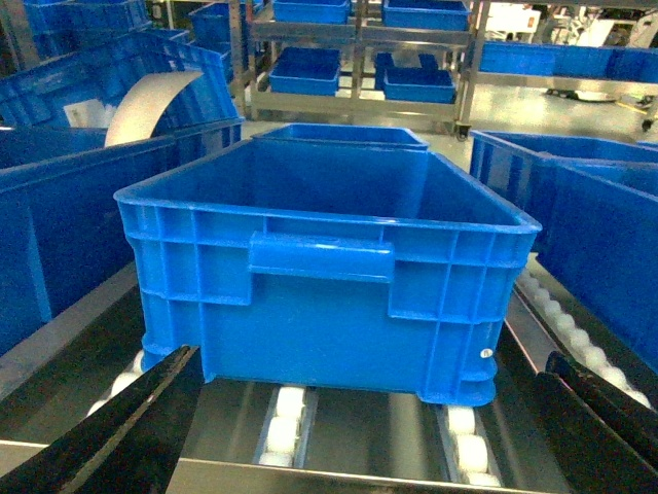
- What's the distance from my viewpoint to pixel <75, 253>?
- Approx. 46.0 cm
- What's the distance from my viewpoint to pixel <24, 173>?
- Approx. 37.4 cm
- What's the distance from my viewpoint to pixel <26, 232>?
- Approx. 38.7 cm
